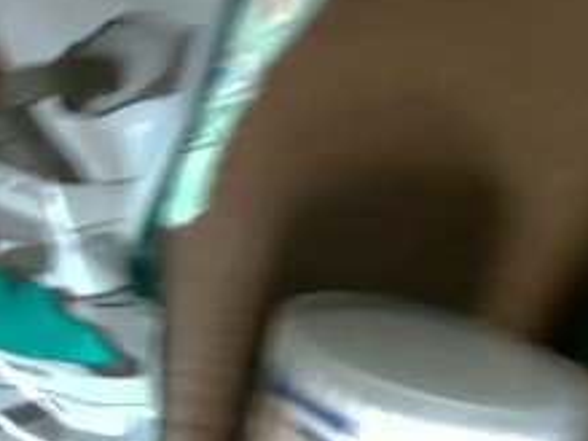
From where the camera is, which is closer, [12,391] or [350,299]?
[12,391]

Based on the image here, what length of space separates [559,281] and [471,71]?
73 mm

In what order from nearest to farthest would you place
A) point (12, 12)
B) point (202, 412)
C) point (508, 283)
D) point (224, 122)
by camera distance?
1. point (12, 12)
2. point (224, 122)
3. point (202, 412)
4. point (508, 283)

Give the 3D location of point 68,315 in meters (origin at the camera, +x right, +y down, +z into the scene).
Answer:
(-0.047, 0.020, 0.177)

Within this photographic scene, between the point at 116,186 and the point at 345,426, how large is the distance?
0.07 m

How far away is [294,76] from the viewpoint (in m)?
0.22

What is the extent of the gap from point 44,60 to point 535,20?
140 mm

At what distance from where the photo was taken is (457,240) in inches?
9.94

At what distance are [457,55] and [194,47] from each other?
9.3 cm

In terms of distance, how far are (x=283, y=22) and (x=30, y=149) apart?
2.43 inches

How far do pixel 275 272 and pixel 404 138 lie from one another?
0.163 feet

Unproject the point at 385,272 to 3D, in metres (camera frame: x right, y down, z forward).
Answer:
(0.025, 0.015, 0.248)

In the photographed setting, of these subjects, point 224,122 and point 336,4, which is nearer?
point 224,122

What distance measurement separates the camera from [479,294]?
26.0 cm

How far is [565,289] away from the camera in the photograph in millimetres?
271

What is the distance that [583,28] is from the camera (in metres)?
0.24

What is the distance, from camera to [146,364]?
0.615 ft

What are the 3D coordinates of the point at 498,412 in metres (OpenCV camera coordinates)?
(0.041, 0.039, 0.182)

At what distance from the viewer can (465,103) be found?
0.24m

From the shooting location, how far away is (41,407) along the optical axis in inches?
7.32

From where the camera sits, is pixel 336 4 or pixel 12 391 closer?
pixel 12 391

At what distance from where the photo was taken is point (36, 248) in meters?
0.17

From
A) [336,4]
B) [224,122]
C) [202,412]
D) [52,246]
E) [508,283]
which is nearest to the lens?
[52,246]
